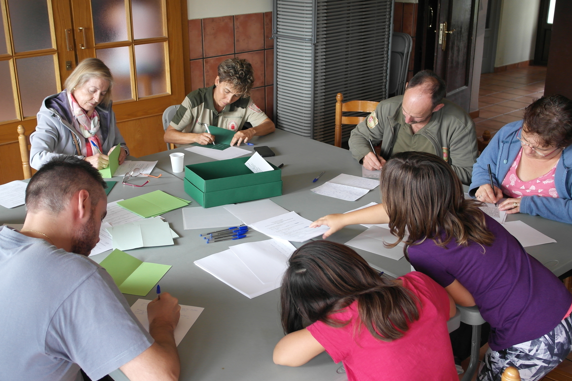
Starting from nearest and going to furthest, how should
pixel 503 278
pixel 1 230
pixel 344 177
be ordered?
pixel 1 230 → pixel 503 278 → pixel 344 177

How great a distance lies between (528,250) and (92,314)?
152cm

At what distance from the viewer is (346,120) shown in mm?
3744

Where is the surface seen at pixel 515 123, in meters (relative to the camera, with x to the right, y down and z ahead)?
(1.04, -0.31, 2.63)

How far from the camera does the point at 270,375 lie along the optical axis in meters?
1.44

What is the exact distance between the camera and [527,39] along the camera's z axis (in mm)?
9542

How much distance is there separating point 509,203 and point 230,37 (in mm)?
2983

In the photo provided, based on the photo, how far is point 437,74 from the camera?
5440 mm

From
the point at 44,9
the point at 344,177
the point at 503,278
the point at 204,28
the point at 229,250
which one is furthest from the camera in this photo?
the point at 204,28

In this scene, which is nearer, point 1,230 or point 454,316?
point 1,230

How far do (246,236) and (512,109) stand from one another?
19.6 feet

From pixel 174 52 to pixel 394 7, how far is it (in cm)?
205

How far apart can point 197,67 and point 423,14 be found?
7.41 feet

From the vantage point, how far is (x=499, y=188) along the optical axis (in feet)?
8.43

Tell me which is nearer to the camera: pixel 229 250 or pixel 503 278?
pixel 503 278

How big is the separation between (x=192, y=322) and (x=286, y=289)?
1.17 feet

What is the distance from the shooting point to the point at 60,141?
2834 millimetres

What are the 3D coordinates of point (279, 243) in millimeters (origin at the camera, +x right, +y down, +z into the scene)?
(-27, 193, 2104)

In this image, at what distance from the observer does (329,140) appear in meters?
5.12

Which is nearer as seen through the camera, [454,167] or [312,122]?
[454,167]

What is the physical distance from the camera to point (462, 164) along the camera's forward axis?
2968mm

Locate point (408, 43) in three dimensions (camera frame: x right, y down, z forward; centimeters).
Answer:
(113, -136, 527)

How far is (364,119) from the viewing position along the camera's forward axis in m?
3.26
